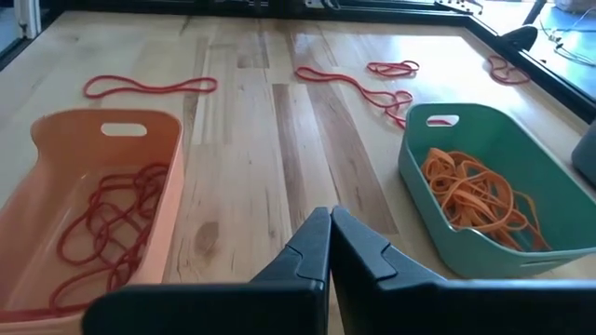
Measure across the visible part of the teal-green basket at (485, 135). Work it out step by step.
Real size ≈ 15.5 cm
Edges: (456, 104), (539, 272)
Size in pixels = √((539 - 456)² + (272 - 104)²) = 187 px
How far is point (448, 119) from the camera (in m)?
0.321
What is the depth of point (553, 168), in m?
0.236
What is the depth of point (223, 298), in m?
0.034
